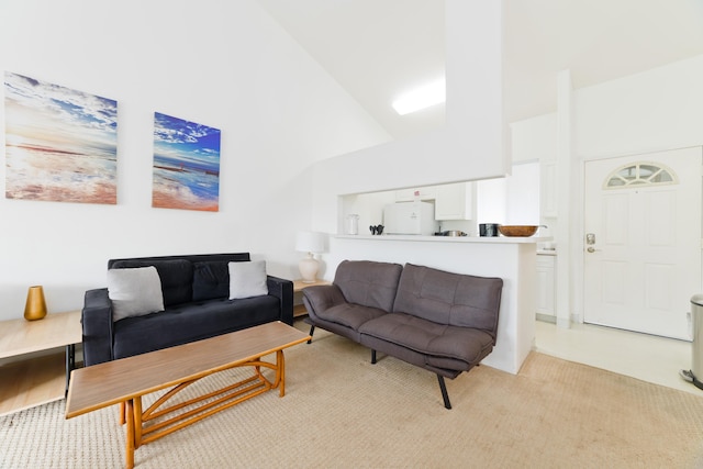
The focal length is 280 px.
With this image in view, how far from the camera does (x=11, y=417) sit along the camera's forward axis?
65.9 inches

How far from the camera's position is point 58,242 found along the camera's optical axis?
236cm

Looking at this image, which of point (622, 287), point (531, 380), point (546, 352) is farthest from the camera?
point (622, 287)

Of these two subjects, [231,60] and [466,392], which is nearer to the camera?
[466,392]

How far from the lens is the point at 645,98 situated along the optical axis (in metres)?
3.08

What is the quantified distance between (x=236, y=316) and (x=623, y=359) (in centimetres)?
349

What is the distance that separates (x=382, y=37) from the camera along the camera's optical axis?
11.5 ft

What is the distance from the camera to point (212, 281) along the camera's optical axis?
293 cm

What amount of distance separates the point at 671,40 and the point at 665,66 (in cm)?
36

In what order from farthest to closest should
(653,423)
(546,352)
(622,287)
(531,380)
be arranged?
(622,287) → (546,352) → (531,380) → (653,423)

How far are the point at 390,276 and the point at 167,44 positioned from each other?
3.25 metres

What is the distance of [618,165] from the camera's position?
326cm

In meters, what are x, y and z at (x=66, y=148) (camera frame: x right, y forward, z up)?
(-2.37, 2.36, 0.71)

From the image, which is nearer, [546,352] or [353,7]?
[546,352]

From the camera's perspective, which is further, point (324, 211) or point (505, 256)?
point (324, 211)

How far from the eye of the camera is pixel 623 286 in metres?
3.23

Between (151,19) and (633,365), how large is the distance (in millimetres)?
5427

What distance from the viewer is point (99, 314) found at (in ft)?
6.24

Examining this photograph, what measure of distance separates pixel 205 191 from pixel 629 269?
4.84m

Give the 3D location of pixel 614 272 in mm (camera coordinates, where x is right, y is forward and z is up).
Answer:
(3058, 3291, -447)

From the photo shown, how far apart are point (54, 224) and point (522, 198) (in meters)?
5.30

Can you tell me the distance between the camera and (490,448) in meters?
1.50

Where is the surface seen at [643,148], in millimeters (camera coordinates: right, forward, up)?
(3201, 3107, 940)
